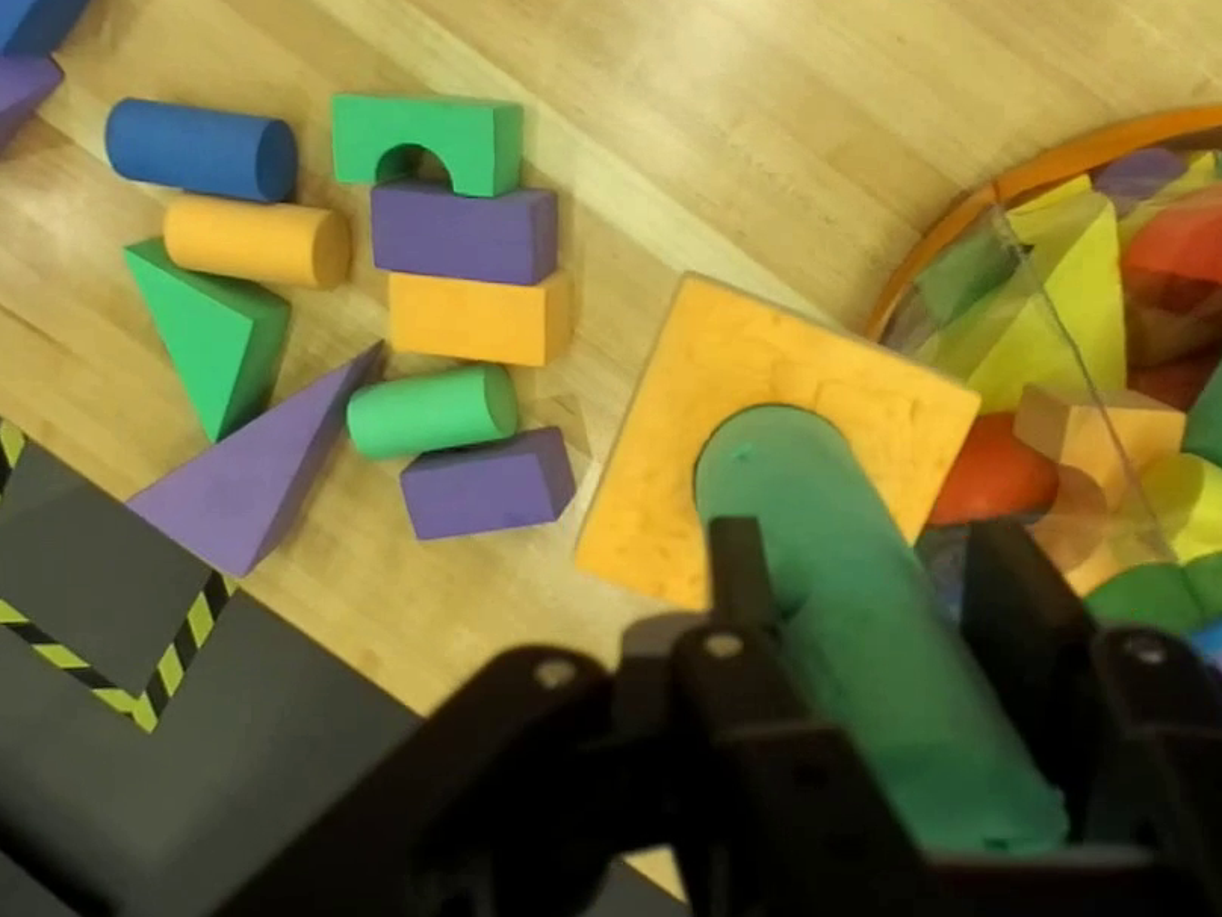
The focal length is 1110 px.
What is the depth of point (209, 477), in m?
0.561
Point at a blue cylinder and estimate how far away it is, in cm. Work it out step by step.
Pixel: (204, 152)
Edge pixels: (106, 136), (296, 165)
Size in pixels = sqrt((296 - 106)**2 + (165 - 136)**2) = 192 px
Physical size ~ 8.4 cm
Depth = focal length * physical size / size in pixels = 1110 * 8.4 / 192 = 48.6 cm
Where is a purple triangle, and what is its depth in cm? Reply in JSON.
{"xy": [224, 503], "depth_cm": 56.4}
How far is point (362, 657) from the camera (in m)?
0.632
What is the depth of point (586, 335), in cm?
53.1
